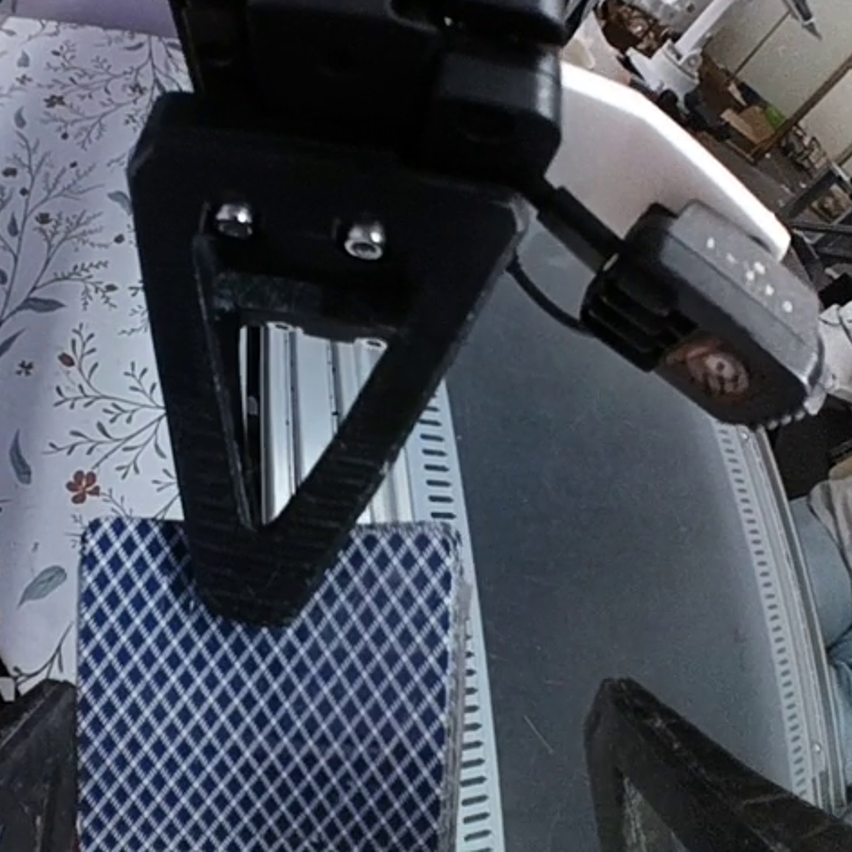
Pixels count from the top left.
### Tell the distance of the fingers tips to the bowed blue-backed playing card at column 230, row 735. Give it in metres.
The bowed blue-backed playing card at column 230, row 735 is 0.018 metres away.

